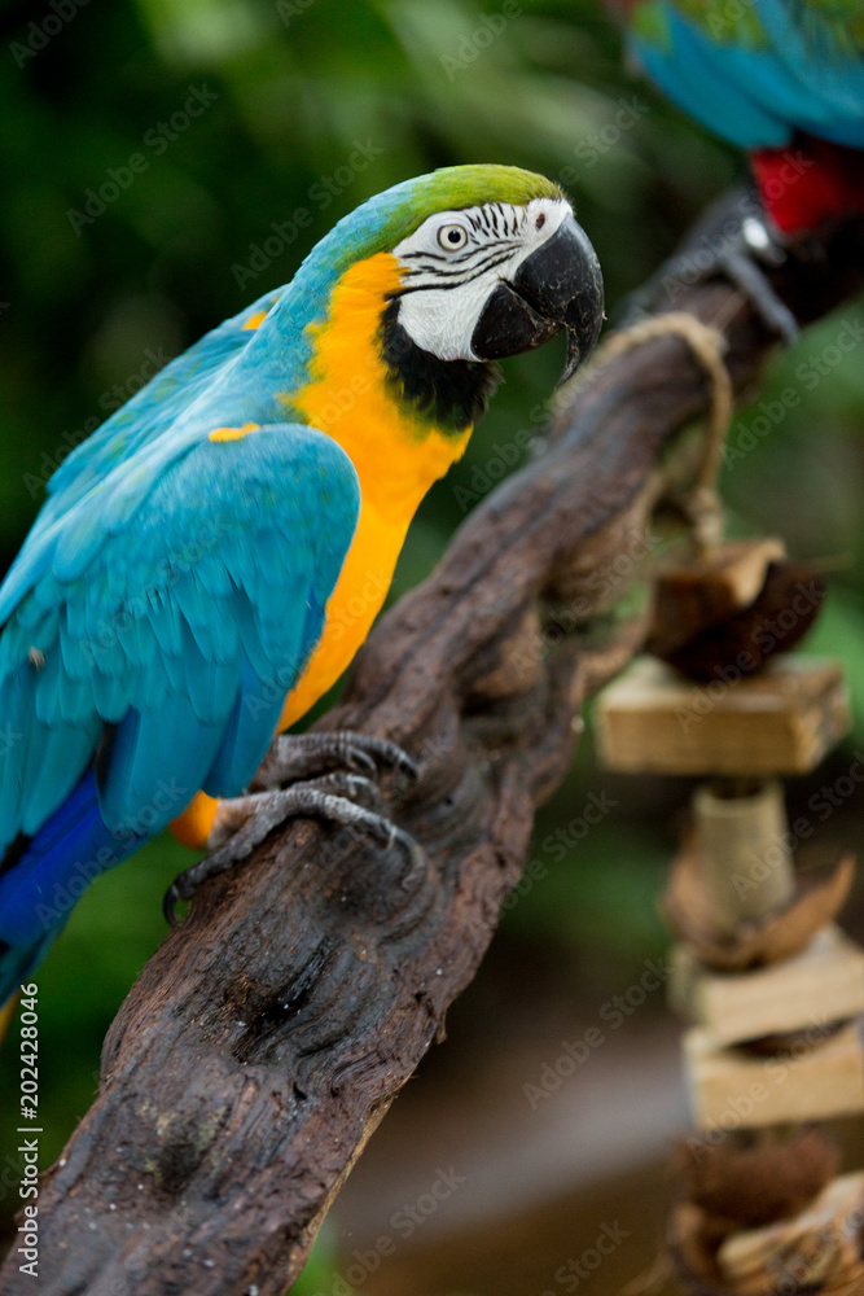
[request] Compare the coconut shell piece at 753,627 with the point at 258,714: which one is closer to the camera? Reply in plain English.
[reply] Comparing the coconut shell piece at 753,627 with the point at 258,714, the nearer to the camera is the point at 258,714.
[request] Which sits in front relative to the camera, the point at 235,551 or the wooden block at 723,718? Reply in plain English.
[reply] Between the point at 235,551 and the wooden block at 723,718, the one that comes first in depth is the point at 235,551.
[request] Estimate how far from the lens the point at 397,883 is. Reply in plain English.
[reply] Relative to the camera, the point at 397,883 sits at a depth of 59.1 centimetres.
[request] depth from camera for the point at 171,533
Reply in plain English.
[reply] Relative to the camera, the point at 171,533 sits at a depth of 57.7 centimetres.
[request] how far apart the coconut shell piece at 753,627 and the wooden block at 723,718
Reply in plain English.
[reply] The actual distance between the coconut shell piece at 753,627 and the wooden block at 723,718 is close to 4.5 centimetres.
